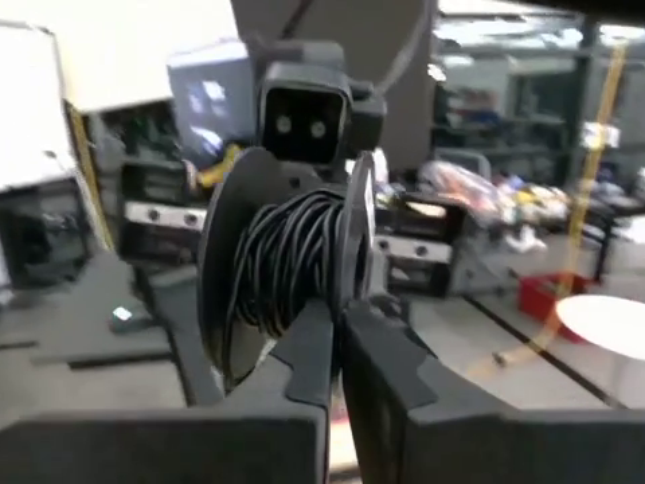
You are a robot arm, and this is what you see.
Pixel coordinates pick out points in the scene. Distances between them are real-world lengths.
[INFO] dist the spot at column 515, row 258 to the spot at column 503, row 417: 13 feet.
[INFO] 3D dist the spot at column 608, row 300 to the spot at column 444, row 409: 6 feet.
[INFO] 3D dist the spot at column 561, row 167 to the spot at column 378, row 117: 14 feet.
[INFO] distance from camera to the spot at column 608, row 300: 5 feet.
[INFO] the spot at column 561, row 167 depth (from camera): 13 feet.
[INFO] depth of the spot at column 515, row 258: 12 feet.
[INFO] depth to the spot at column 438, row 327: 9 feet.
